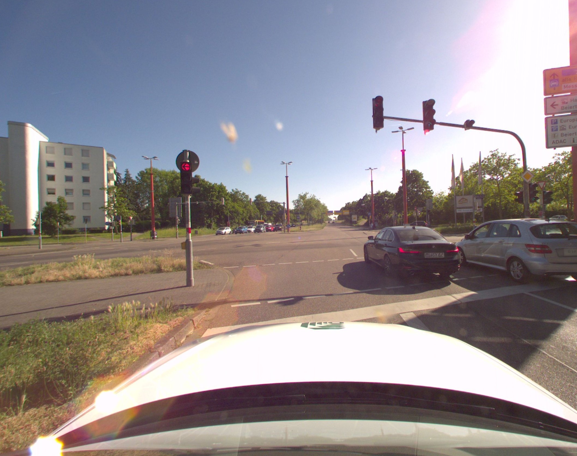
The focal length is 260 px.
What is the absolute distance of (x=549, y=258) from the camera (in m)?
5.29

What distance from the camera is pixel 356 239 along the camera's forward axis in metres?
23.2

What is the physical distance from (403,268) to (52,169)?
73292 mm

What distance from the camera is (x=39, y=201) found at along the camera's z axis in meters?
57.4

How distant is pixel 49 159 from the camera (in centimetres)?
5858

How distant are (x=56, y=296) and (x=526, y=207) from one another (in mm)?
80700

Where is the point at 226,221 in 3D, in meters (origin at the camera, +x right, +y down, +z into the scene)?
(-17.89, -2.06, 81.85)

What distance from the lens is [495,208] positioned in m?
65.5

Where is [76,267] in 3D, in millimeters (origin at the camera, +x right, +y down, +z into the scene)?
(-7054, 1309, 9909)

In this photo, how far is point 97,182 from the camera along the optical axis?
61.6m

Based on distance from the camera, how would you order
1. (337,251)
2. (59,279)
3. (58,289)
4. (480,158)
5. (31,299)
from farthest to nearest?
(480,158), (337,251), (59,279), (58,289), (31,299)

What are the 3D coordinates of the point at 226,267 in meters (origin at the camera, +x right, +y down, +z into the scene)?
(-2.21, 1.45, 10.27)

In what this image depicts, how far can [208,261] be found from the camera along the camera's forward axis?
1203 cm

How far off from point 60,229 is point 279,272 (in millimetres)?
55206

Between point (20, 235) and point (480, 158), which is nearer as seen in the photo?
point (480, 158)

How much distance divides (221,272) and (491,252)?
332 inches

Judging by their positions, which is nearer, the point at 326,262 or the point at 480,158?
the point at 326,262

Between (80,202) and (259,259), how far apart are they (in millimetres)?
63939

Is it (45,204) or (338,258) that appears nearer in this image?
(338,258)

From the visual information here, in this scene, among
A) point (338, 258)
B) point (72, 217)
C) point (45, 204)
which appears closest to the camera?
point (338, 258)

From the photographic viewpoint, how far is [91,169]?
201ft

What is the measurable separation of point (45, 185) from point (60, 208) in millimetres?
13509

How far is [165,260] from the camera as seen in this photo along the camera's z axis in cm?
1040
